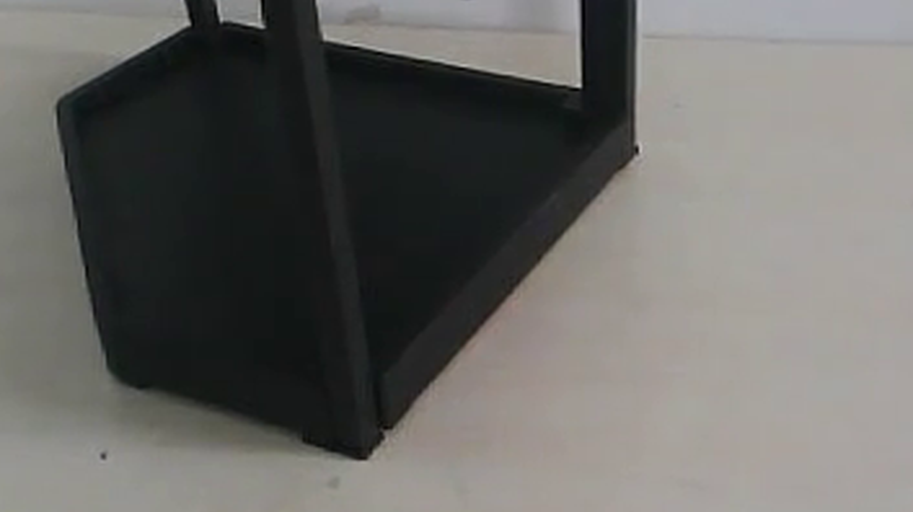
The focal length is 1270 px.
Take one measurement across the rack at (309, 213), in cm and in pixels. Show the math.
Physical size ~ 24.6 cm
Opposite edges: (60, 108), (632, 108)
Apparent size = 632 - 60 = 572 px
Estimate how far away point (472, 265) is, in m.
0.449
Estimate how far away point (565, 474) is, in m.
0.396
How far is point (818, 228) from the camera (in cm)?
51.2
